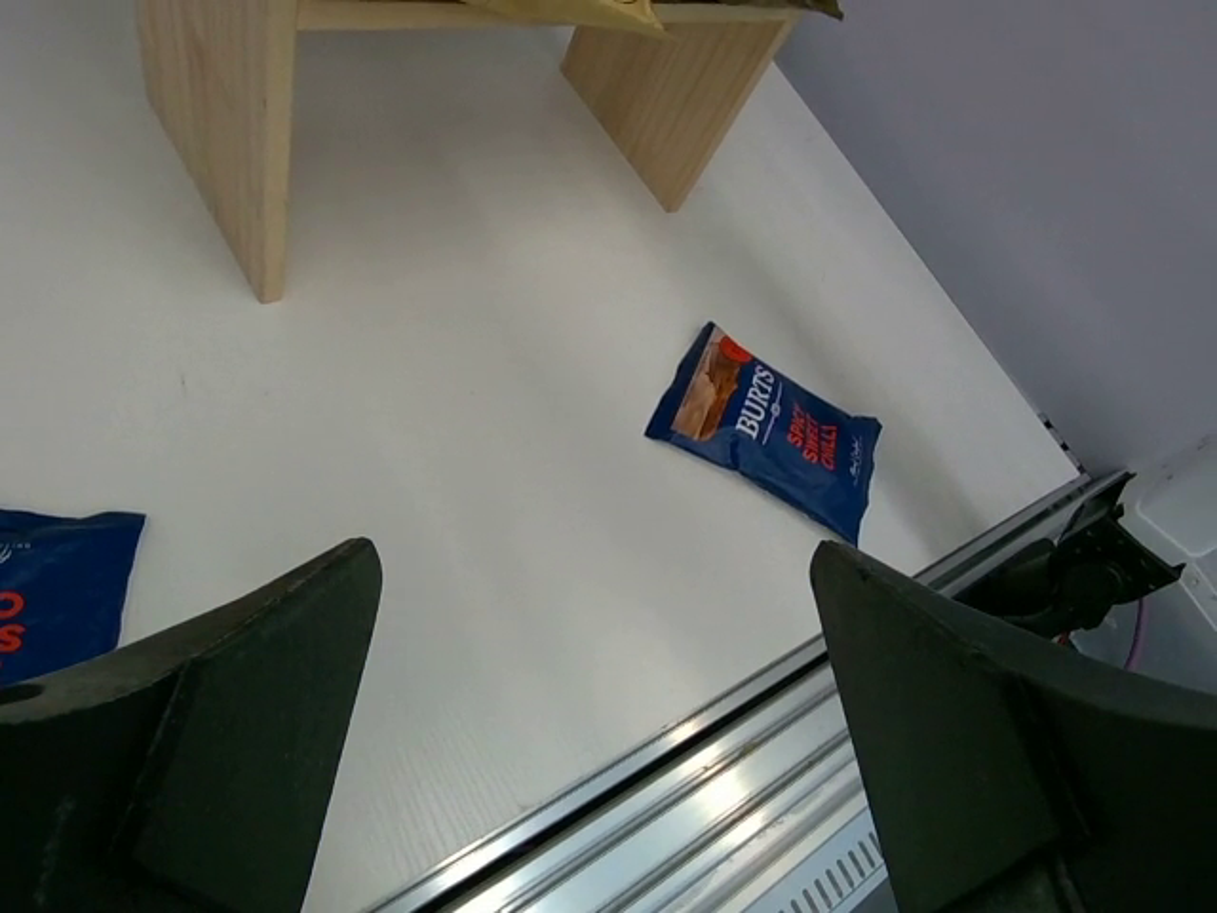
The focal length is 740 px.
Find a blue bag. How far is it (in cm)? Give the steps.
Pixel: (729, 409)
Edges: (675, 377), (870, 479)
Span in pixels = √((870 - 675)² + (479 - 377)²) = 220 px
Real span ≈ 18.3 cm
Depth = focal length · real span / span in pixels = 740 · 18.3 / 220 = 61.6 cm
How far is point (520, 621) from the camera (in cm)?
46.5
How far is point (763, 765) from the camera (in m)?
0.483
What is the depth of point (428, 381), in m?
0.521
